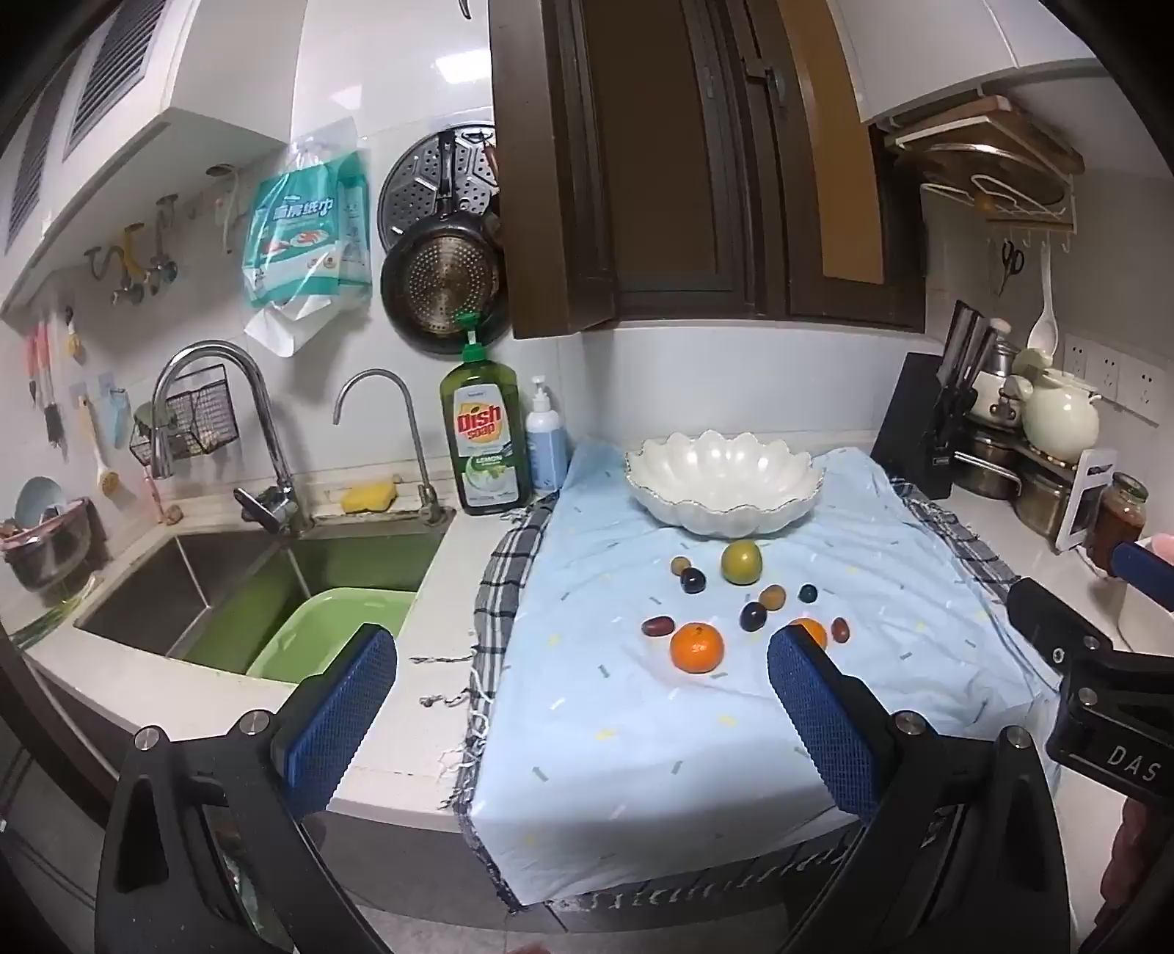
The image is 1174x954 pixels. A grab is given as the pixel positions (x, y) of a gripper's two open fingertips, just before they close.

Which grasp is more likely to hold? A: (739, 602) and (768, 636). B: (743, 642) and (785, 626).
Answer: A

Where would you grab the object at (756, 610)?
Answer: [[731, 625], [774, 612]]

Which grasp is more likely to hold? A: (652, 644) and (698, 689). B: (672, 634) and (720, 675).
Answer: B

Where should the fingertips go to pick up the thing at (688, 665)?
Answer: [[673, 626], [718, 686]]

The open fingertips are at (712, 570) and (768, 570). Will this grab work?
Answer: Yes

